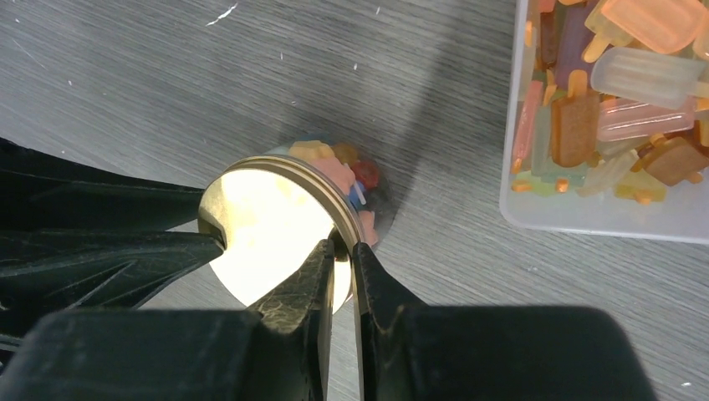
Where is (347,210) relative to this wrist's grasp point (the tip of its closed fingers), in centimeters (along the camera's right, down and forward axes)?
(0.2, -1.6, 0.1)

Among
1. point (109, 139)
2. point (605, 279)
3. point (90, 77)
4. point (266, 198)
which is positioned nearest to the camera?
point (266, 198)

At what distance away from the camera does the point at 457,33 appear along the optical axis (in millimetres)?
157

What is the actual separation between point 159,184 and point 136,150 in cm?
12.7

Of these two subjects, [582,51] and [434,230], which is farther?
[434,230]

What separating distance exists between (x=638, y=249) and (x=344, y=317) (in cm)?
17.6

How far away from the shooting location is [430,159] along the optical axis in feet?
0.610

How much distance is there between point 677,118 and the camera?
11.9 centimetres

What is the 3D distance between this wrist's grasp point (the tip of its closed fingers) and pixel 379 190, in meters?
0.063

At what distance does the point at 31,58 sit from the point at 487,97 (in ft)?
1.096

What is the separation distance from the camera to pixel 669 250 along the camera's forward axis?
16.0 centimetres

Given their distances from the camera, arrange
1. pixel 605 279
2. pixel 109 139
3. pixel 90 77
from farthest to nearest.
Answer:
pixel 109 139 > pixel 90 77 > pixel 605 279

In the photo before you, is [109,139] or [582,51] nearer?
[582,51]

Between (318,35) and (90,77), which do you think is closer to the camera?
(318,35)

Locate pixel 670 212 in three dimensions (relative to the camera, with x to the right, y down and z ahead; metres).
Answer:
(0.104, 0.002, 0.116)

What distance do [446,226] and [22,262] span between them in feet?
0.598

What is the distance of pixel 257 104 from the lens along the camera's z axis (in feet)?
0.699

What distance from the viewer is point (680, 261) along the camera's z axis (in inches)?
6.28

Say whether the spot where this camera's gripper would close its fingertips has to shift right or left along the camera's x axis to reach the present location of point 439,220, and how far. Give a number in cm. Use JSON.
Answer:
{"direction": "right", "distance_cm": 5.2}

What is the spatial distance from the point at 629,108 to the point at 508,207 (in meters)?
0.053

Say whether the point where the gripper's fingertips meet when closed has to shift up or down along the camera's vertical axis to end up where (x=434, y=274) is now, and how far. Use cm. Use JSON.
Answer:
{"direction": "down", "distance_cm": 2.3}

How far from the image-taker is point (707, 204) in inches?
4.55

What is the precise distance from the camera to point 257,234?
0.540ft

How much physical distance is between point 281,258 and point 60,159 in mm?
105

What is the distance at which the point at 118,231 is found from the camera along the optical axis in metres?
0.149

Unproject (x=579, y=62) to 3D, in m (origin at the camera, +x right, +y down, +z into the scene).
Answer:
(0.077, -0.048, 0.120)

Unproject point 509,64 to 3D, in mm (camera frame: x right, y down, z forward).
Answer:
(68, -60, 154)
